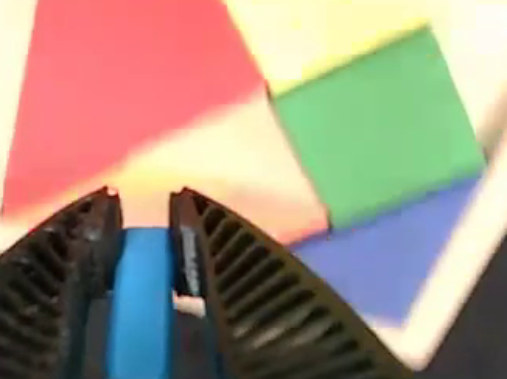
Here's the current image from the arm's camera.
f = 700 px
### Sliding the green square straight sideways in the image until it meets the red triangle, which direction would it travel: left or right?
Left.

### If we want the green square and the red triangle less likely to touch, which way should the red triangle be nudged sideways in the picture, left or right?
Left.

